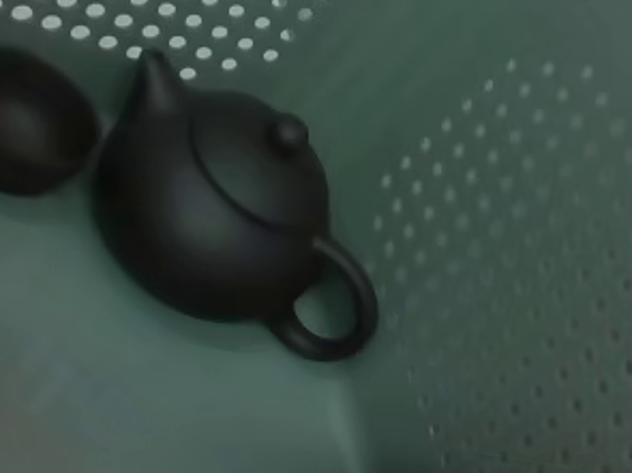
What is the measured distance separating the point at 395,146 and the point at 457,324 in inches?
2.63

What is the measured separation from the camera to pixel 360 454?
418mm

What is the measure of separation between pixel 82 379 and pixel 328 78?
13.4cm

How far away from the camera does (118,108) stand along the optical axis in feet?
1.406

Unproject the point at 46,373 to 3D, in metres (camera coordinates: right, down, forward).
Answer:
(-0.074, 0.037, 0.360)

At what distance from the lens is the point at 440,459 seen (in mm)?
397

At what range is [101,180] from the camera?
1.312 ft

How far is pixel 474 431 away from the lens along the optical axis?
1.272 feet

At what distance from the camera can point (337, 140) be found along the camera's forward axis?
0.444m

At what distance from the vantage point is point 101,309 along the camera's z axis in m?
0.387

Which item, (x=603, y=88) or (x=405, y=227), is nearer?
(x=603, y=88)

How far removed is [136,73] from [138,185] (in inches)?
1.96

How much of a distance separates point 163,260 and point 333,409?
7.9cm

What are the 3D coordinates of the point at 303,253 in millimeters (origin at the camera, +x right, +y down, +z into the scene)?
(-4, 5, 402)

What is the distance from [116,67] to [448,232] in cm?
12.0

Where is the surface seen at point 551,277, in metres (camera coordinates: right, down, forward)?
(0.067, 0.012, 0.371)

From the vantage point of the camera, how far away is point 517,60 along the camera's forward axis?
0.390 metres

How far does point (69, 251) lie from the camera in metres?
0.393

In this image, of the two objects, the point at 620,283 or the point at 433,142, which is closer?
the point at 620,283

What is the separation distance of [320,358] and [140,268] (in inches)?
2.69
